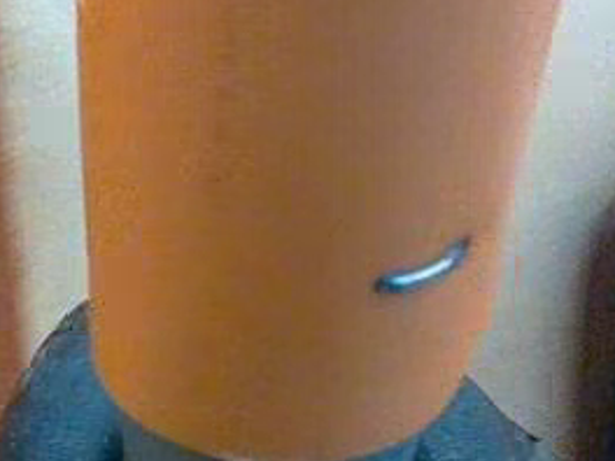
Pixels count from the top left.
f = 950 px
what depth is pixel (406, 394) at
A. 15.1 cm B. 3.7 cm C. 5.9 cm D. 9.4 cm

C

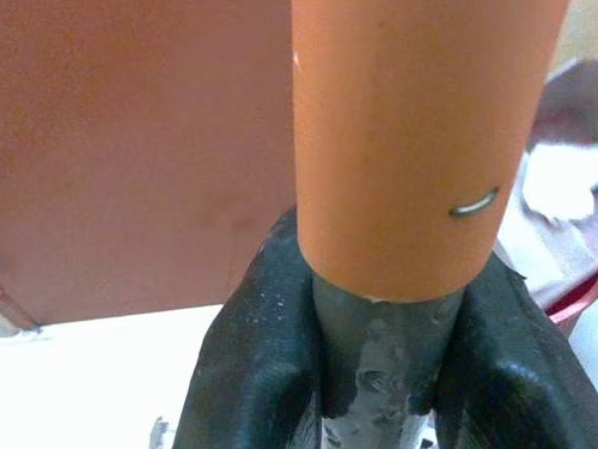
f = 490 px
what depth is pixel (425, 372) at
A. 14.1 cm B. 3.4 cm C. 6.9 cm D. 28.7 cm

C

